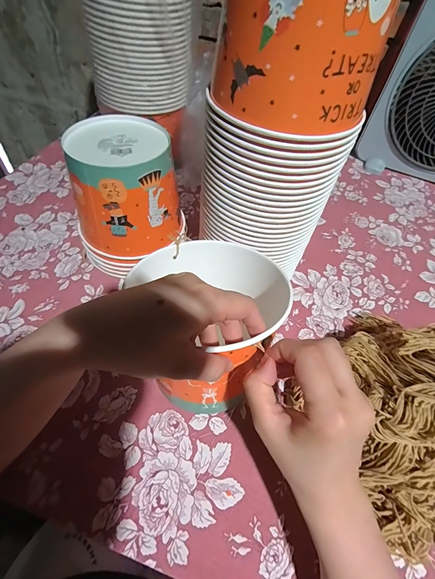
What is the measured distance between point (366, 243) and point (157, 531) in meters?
0.548

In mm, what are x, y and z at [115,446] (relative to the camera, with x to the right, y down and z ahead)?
(-116, 179, 333)

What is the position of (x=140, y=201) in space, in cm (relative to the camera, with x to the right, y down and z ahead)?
(-9.8, -11.2, 37.0)

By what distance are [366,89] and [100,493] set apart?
1.537 feet

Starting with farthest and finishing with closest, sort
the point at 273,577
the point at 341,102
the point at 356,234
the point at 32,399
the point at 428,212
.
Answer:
the point at 428,212, the point at 356,234, the point at 273,577, the point at 341,102, the point at 32,399

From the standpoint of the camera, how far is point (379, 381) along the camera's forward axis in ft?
1.100

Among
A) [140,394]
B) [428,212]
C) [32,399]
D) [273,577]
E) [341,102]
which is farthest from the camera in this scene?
[428,212]

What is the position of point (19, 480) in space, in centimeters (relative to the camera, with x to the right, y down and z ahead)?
(-20.7, 19.9, 30.5)

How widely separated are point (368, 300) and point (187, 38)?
0.505m

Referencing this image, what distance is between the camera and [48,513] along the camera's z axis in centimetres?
29.5

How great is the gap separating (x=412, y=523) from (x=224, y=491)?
186 mm

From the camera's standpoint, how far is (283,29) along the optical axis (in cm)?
21.6

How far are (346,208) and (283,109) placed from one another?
0.422 meters

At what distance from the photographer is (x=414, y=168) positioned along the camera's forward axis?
0.683 metres

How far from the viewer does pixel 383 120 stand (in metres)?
0.650

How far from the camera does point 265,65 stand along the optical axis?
0.233 m

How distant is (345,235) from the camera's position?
1.869ft

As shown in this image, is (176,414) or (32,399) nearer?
(32,399)

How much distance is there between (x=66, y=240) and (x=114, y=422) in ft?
1.049

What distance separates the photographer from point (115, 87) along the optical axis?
48.2cm

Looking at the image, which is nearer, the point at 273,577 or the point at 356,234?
the point at 273,577

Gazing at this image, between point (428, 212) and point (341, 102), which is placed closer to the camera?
point (341, 102)

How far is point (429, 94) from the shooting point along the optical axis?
0.579m
